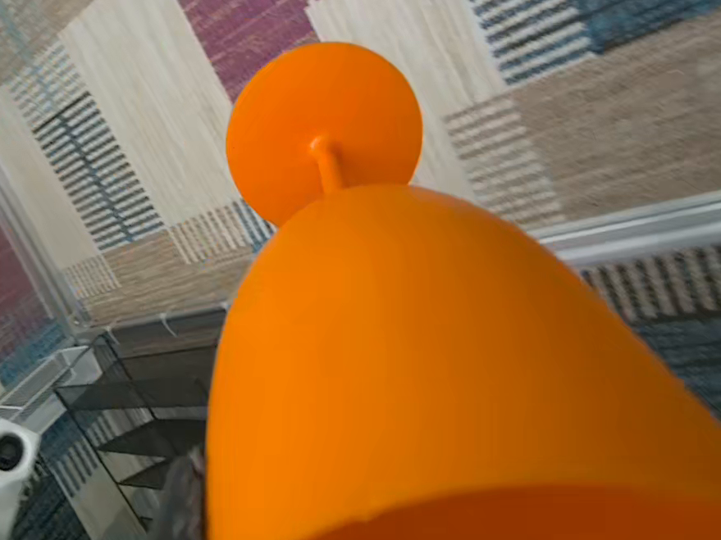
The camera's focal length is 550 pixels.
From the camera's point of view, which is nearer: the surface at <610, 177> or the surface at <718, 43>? That's the surface at <718, 43>.
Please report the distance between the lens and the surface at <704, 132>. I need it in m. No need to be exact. 0.55 m or so.
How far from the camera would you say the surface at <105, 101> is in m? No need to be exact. About 0.68 m.
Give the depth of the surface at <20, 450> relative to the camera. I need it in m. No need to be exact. Close to 0.35 m.
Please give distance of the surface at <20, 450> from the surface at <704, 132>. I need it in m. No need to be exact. Roughly 0.59 m in a straight line.
